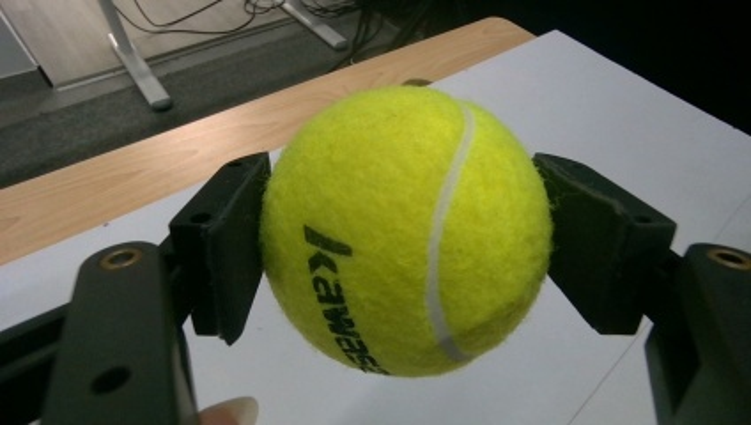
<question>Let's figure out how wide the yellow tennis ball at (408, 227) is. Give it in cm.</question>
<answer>6.3 centimeters</answer>
